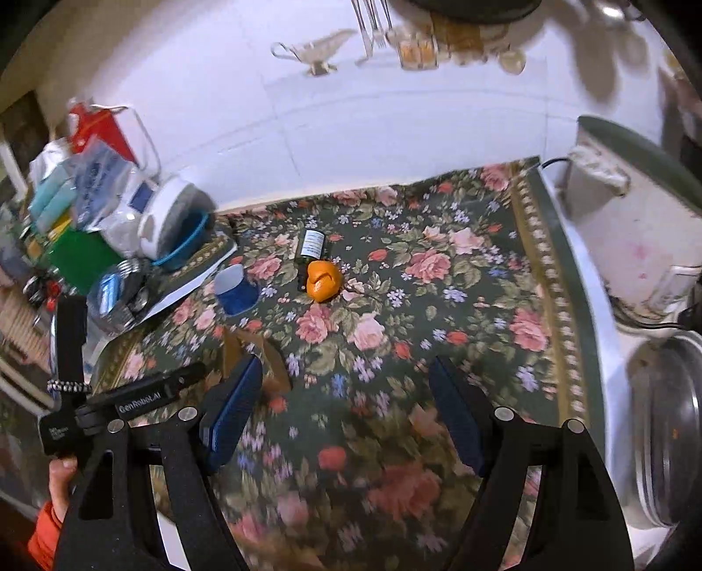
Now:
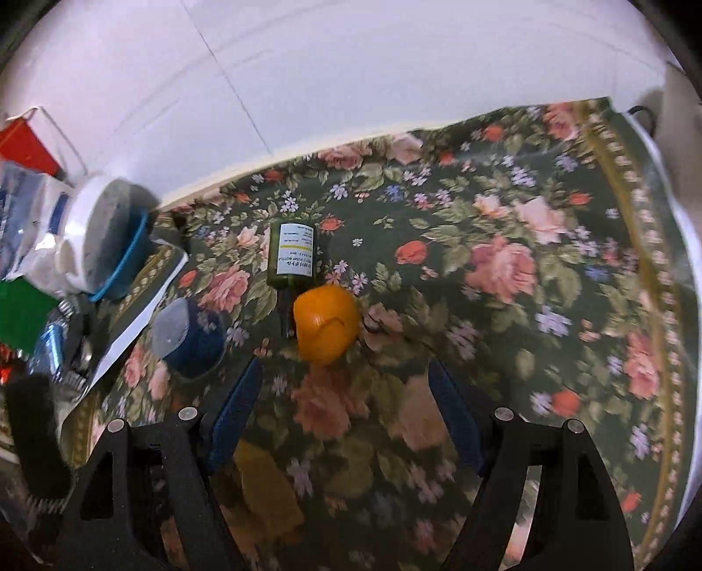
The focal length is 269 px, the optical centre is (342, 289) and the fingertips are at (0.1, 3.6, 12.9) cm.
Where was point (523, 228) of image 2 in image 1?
[449, 246]
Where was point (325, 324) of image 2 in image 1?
[321, 276]
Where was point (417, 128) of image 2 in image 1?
[394, 184]
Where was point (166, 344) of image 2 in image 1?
[224, 286]
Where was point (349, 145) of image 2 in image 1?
[353, 190]
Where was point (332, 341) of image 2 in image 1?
[324, 287]
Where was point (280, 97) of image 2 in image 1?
[317, 153]
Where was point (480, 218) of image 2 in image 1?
[423, 240]
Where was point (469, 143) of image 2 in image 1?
[429, 194]
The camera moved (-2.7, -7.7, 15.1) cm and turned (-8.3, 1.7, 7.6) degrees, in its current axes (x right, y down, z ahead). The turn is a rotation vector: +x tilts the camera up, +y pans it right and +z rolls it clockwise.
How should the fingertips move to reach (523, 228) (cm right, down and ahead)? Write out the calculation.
In image 1: (449, 246)
Lens distortion: too large to triangulate
Depth ≈ 18.5 cm
Right of the camera ≈ 15.2 cm
Down from the camera ≈ -5.2 cm
From the fingertips = (right, down, depth) − fingertips = (15.2, -5.2, 18.5) − (0.1, 3.6, 12.9) = (15.1, -8.8, 5.6) cm
Would closing now pinch that exact spot? no
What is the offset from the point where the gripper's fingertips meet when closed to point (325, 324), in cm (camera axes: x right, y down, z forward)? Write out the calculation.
In image 1: (321, 276)
Lens distortion: small
Without the rotation = (321, 276) rotated by (8.3, -1.7, -7.6) degrees = (308, 240)
Shift in y = 240 − 324 = -84 px
Pixels from centre = 240 − 289 = -49 px
Depth = (focal length × move down − pixels from centre × move ahead) ÷ shift = (269 × (-7.7) − (-49) × 15.1) ÷ (-84) = (-2071.3 − (-739.9)) ÷ (-84) = -1331.4 ÷ (-84) = 15.9 cm
Right of the camera = (x − centre x) × depth ÷ focal length = (325 − 342) × 15.9 ÷ 269 = -1.0 cm
Down from the camera = (y − centre y) × depth ÷ focal length = (324 − 289) × 15.9 ÷ 269 = 2.1 cm
From the fingertips = (right, down, depth) − fingertips = (-1.0, 2.1, 15.9) − (0.1, 3.6, 12.9) = (-1.1, -1.5, 3.0) cm
Would closing now pinch that exact spot? no
